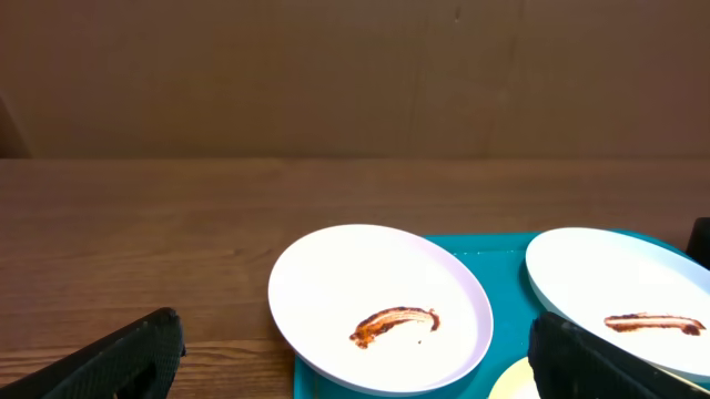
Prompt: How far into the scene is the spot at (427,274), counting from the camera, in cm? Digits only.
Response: 35.2

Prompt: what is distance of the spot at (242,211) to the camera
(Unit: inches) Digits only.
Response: 18.2

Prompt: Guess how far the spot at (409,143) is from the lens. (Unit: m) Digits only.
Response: 0.622

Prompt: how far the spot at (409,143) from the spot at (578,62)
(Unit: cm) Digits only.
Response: 29.7

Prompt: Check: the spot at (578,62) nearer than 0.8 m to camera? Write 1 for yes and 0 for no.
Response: 1

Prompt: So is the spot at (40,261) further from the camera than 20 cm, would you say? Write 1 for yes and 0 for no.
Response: 1

